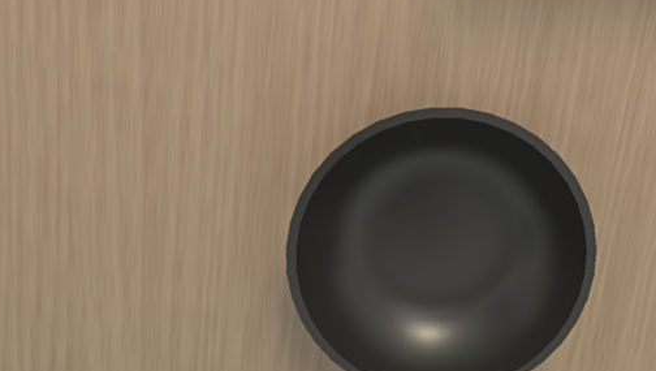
what is distance of the point at (436,145) to the camera
I need it in centimeters. Tell me briefly.
=> 21.0 cm.
Camera distance of the bowl at (440,253), in centimeters? Answer in a sentence.
=> I'd say 22.4 cm.
Depth to the point at (603,177), please. I need it in centimeters. Tell me briefly.
=> Depth: 21.7 cm.
What's the camera depth reading for the point at (165,20), in centimeters? Answer in a sentence.
=> It's 21.6 cm away.
Depth to the point at (94,159), please. I need it in centimeters. Answer in a sentence.
=> It's about 23.0 cm away.
Depth estimate for the point at (93,89), please. I need it in centimeters. Tell me briefly.
=> Depth: 22.4 cm.
Camera distance of the point at (396,176), in centimeters? Tell me briefly.
=> 21.8 cm or so.
